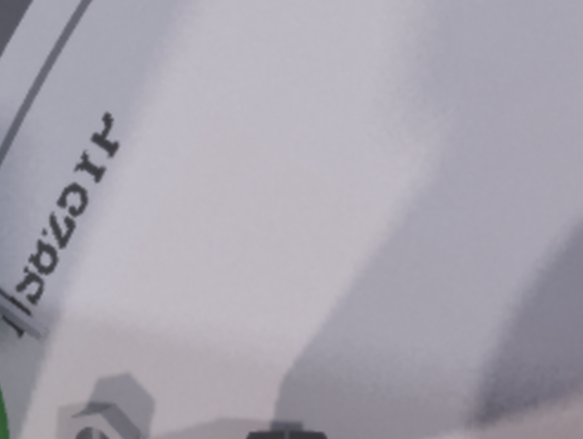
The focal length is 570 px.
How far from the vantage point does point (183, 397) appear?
100 mm

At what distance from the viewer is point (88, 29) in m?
0.10

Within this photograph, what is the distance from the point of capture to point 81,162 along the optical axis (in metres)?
0.10

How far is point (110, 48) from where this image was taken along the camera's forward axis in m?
0.10

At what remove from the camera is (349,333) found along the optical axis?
0.313 ft

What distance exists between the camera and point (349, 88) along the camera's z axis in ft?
0.32

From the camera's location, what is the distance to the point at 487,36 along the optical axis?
93 mm

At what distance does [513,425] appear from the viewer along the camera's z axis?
0.296ft

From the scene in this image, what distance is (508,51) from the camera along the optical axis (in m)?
0.09
